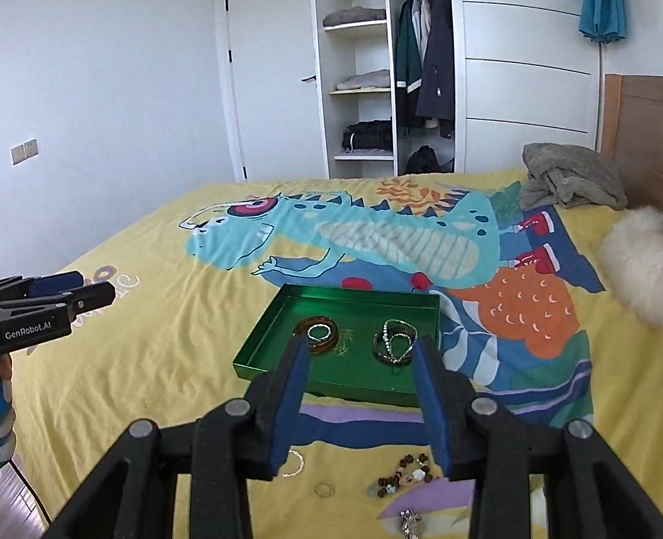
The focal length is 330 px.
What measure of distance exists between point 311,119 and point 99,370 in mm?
2182

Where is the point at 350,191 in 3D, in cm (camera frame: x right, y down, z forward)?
(6.5, -27.6, 116.3)

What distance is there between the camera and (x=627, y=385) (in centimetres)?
24.8

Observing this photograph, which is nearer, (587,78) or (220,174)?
(587,78)

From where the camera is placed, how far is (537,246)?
63.0 cm

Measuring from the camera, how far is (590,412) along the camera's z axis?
26.2 centimetres

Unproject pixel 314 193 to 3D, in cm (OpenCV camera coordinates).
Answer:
(-6.3, -27.8, 119.9)

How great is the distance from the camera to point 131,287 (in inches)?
29.72

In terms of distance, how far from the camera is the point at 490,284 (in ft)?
1.959

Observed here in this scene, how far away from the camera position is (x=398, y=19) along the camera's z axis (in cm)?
134.4

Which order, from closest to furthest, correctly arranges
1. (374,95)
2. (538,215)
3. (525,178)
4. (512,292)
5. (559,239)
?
(512,292)
(559,239)
(538,215)
(525,178)
(374,95)

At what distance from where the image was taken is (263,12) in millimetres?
1910

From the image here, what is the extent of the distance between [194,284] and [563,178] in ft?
3.076

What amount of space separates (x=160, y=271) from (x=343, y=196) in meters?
0.649

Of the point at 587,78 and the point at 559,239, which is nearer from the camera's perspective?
the point at 559,239

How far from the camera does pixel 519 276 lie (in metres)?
0.584

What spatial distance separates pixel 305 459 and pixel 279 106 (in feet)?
7.989

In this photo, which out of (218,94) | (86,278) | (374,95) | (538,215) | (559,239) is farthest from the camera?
(218,94)

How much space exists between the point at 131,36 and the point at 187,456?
8.040ft

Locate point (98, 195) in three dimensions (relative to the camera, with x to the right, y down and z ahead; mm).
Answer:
(-1428, -424, 1620)

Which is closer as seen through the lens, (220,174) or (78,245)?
(78,245)

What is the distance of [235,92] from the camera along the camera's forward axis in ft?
7.725

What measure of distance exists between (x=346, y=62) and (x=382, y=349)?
1.869 metres
